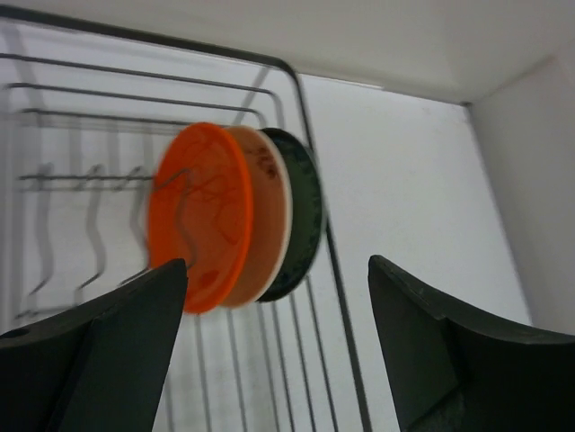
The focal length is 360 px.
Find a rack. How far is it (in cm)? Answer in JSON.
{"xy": [88, 126], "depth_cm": 33.7}
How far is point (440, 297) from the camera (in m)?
0.10
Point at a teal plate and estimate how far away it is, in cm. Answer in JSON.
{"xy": [308, 222], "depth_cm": 27.4}
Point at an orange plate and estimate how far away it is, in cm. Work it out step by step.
Location: (200, 215)
Edges: (200, 123), (200, 312)
Size in the image = 312 - 123 = 189 px
Real size ≈ 14.5 cm
Depth = focal length × real size / size in the image = 360 × 14.5 / 189 = 27.6 cm
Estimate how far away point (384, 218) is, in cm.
47.7
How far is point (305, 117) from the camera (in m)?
0.33
